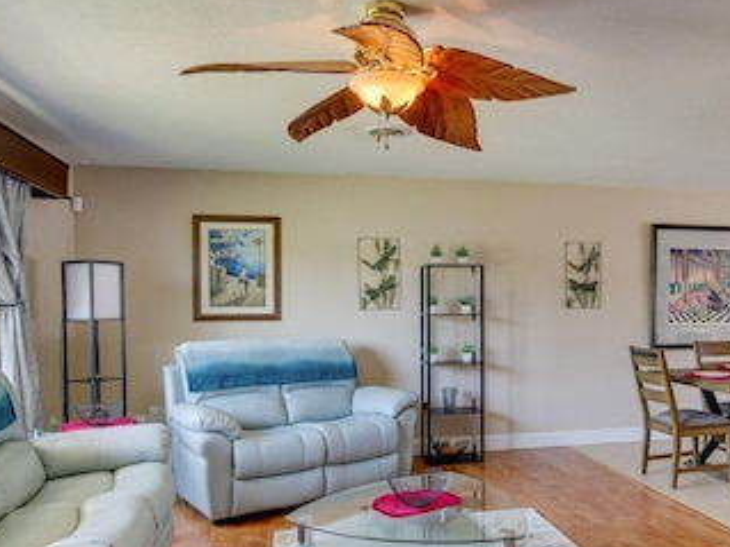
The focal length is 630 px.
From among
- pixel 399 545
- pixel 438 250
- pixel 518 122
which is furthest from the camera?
pixel 438 250

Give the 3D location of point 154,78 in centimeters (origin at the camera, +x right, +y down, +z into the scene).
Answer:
(-93, -88, 310)

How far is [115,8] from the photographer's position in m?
2.40

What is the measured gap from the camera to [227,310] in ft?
16.7

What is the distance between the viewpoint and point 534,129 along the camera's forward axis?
370 centimetres

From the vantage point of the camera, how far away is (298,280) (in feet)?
16.9

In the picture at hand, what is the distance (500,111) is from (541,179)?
79.5 inches

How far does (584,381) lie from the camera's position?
540 cm

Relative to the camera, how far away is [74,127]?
3965 millimetres

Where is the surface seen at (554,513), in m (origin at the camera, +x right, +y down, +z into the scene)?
(1.14, 1.43, 3.54)

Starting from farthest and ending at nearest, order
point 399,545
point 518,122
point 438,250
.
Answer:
1. point 438,250
2. point 518,122
3. point 399,545

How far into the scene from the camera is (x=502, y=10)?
2.24 m

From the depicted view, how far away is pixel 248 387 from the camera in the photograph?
14.3 feet

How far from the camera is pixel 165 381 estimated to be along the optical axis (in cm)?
449

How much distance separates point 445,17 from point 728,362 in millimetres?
4262

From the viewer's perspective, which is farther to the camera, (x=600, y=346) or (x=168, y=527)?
(x=600, y=346)

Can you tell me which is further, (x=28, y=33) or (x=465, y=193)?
(x=465, y=193)

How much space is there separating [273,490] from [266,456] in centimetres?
23

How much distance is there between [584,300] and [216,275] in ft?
10.2

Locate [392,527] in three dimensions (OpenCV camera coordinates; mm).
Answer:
(119, 1019, 2460)

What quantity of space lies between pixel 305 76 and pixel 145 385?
2.99 meters

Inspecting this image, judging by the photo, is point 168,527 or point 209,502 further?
point 209,502

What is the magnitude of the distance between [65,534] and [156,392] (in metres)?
2.70
